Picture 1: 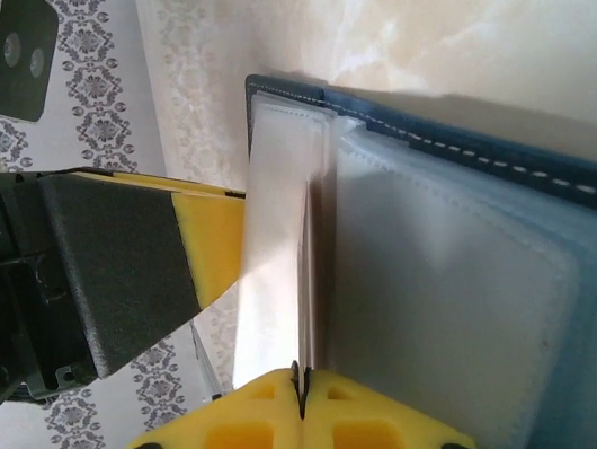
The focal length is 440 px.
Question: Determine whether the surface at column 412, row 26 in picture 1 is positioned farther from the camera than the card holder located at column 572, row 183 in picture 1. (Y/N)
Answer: Y

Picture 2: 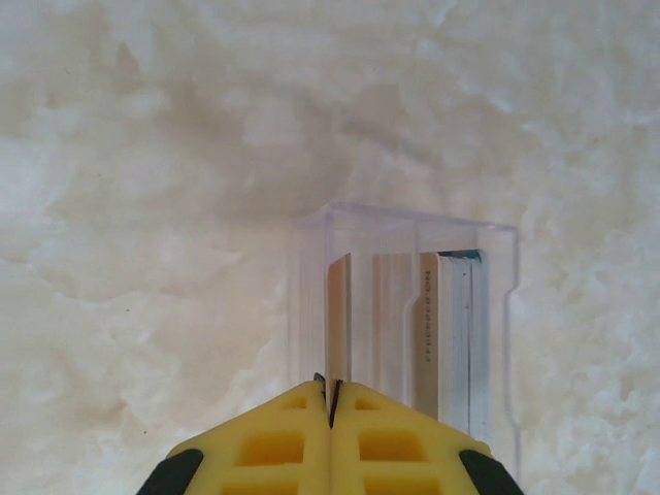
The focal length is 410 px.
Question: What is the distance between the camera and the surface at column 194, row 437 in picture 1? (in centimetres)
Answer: It's 6.5 centimetres away.

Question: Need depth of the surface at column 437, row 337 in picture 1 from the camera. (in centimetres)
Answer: 8.0 centimetres or so.

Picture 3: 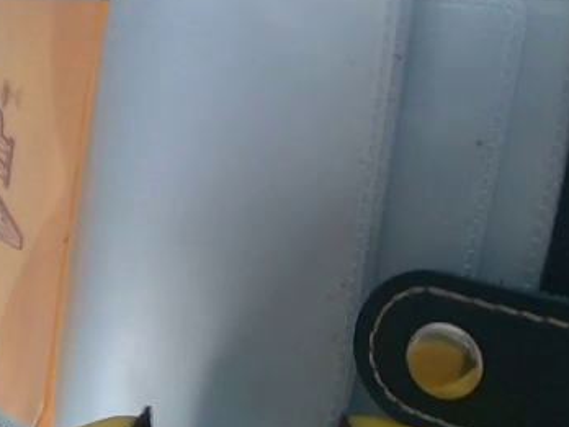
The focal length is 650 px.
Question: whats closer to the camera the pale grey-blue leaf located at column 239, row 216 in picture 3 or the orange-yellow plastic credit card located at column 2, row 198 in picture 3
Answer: The pale grey-blue leaf, I think.

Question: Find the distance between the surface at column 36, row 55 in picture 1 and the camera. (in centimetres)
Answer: 14.9 centimetres or so.

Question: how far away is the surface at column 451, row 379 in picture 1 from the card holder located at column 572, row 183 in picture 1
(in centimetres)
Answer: I'd say 3.9 centimetres.

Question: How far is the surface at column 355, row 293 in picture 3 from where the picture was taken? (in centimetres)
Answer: About 9.2 centimetres from the camera.

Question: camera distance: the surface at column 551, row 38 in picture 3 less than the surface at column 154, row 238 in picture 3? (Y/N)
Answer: Y

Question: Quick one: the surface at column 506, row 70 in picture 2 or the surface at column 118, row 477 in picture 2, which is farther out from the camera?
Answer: That would be the surface at column 506, row 70 in picture 2.

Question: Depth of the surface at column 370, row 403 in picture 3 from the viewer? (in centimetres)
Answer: Looks like 9.3 centimetres.

